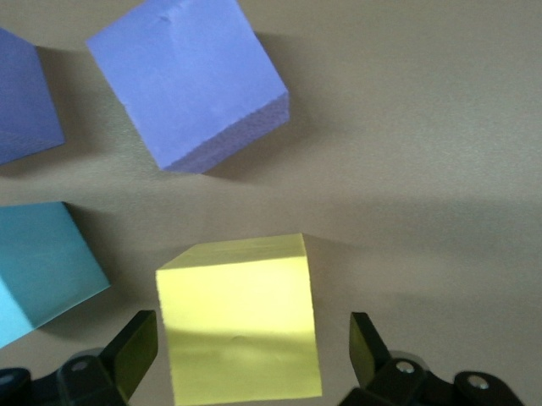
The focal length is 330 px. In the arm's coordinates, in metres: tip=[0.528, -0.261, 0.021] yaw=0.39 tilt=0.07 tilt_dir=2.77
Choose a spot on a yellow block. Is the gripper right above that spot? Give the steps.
Yellow block: at (241, 325)
Going straight down, the gripper lands at: (253, 330)
Gap right in the picture ≈ -0.001 m
Gap up in the picture ≈ 0.017 m
Picture right, in the arm's axes = (cos(yaw), sin(yaw)) = (cos(0.39), sin(0.39)) = (0.925, 0.380)
Picture up, in the arm's axes = (-sin(yaw), cos(yaw)) = (-0.380, 0.925)
Move = gap right * picture right + gap up * picture up = -0.001 * (0.925, 0.380) + 0.017 * (-0.380, 0.925) = (-0.007, 0.015) m
New position = tip + move = (0.528, -0.261) + (-0.007, 0.015) = (0.521, -0.246) m
Length of the move = sqrt((-0.007)^2 + 0.015^2) = 0.017 m
Lined up (within 0.02 m)? 0.017 < 0.02, so yes
